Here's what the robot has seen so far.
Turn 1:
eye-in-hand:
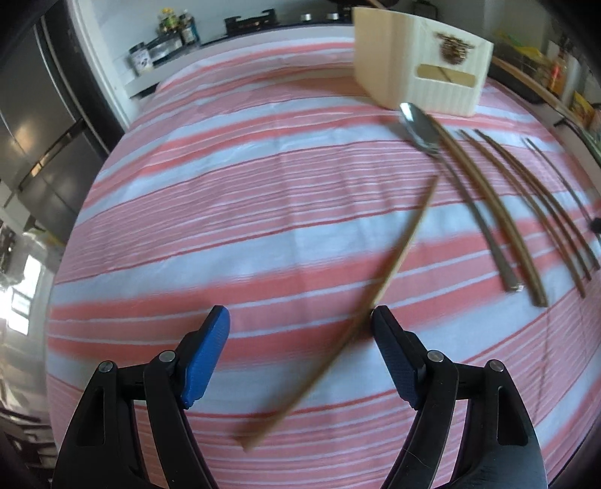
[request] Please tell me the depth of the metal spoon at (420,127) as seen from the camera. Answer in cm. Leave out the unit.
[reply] 18
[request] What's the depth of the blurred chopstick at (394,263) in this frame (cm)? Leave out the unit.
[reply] 13
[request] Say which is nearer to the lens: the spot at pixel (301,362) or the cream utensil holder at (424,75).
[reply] spot at pixel (301,362)
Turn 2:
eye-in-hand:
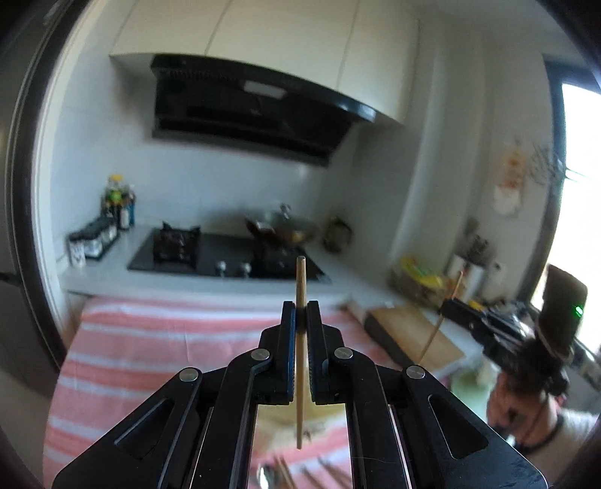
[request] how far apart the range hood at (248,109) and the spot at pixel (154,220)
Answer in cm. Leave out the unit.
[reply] 69
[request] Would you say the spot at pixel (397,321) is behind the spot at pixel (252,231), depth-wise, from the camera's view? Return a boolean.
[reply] false
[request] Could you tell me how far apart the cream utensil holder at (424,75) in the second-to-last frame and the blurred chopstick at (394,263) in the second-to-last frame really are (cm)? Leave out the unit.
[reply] 22
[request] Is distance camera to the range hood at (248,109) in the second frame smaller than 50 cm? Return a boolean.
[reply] false
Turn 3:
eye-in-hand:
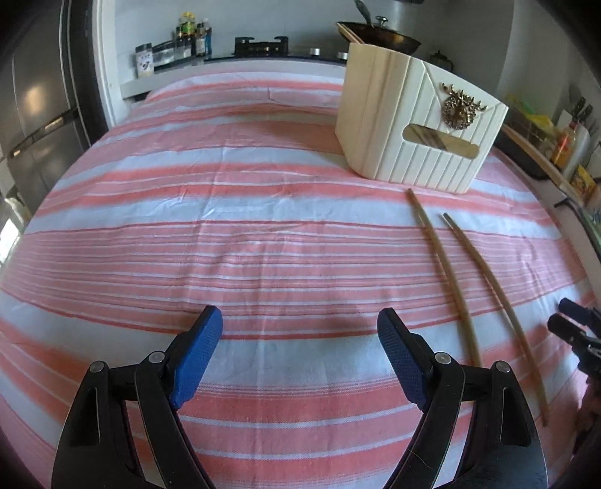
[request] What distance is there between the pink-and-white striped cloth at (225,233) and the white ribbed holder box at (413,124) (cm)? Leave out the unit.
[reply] 17
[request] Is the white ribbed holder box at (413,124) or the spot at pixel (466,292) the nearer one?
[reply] spot at pixel (466,292)
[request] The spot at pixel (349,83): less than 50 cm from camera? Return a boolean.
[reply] true
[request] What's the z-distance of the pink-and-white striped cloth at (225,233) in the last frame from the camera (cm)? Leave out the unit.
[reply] 15
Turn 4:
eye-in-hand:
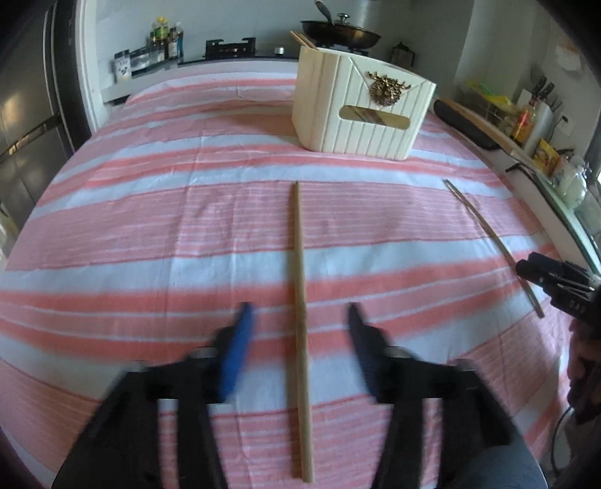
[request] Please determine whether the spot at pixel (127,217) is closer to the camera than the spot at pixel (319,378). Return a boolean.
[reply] false
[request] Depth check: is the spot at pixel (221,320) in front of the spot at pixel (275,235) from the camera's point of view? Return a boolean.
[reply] true
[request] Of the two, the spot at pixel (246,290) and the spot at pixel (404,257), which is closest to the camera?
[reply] spot at pixel (246,290)
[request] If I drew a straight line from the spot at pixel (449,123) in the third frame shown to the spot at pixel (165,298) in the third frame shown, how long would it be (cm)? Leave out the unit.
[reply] 25
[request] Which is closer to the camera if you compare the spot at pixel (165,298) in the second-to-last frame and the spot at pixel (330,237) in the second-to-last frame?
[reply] spot at pixel (165,298) in the second-to-last frame
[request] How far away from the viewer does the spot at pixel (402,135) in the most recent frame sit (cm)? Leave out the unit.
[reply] 25
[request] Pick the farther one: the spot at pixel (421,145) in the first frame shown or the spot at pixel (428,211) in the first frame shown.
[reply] spot at pixel (421,145) in the first frame shown
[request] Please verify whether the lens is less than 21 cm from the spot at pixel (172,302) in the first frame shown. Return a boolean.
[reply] true
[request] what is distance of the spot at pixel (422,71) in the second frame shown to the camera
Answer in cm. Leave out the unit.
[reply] 73
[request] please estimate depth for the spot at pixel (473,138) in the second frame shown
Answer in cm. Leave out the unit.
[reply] 70
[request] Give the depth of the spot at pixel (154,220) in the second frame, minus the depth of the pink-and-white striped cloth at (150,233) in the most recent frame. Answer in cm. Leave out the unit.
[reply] 83
